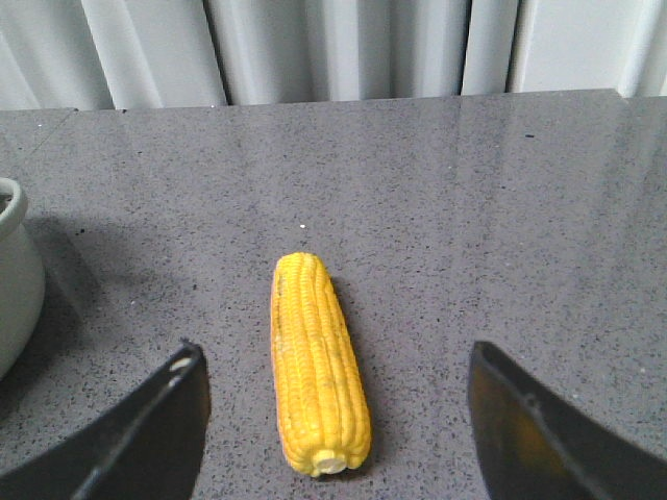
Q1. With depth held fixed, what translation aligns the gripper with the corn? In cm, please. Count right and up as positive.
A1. (-0.8, -10.4)

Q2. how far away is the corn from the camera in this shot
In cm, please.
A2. 27.1

